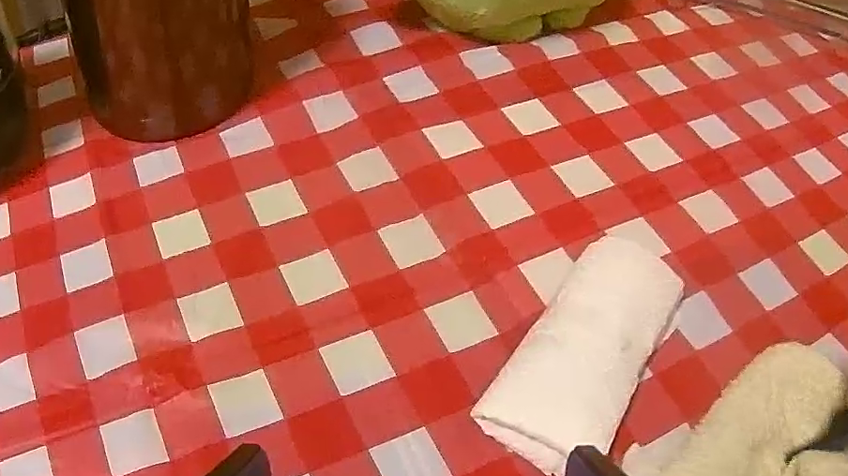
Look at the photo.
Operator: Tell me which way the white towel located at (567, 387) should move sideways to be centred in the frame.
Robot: left
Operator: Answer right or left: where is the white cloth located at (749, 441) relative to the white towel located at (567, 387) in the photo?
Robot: right
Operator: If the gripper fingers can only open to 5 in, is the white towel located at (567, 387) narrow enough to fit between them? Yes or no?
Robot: Yes.
